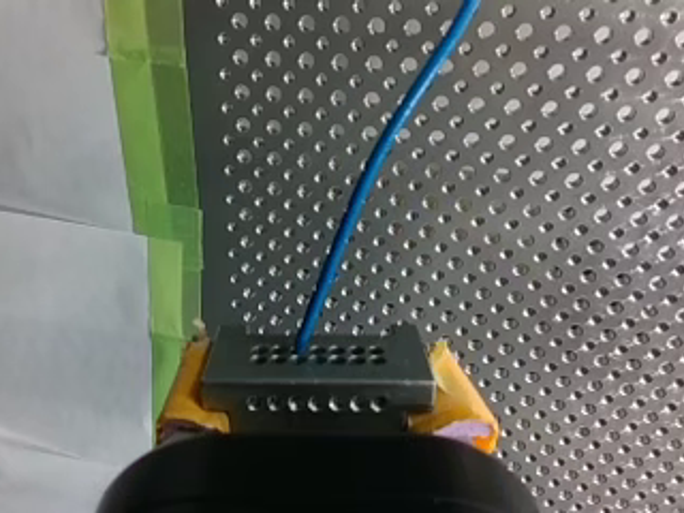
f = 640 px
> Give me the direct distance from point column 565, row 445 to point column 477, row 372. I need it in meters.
About 0.09 m.
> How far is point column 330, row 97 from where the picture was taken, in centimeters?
Roughly 39 cm from the viewpoint.
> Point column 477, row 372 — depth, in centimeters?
45 cm, roughly.
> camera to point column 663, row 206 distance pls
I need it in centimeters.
Approximately 39 cm.
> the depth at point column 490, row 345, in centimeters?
Depth: 44 cm.
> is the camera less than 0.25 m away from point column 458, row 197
no
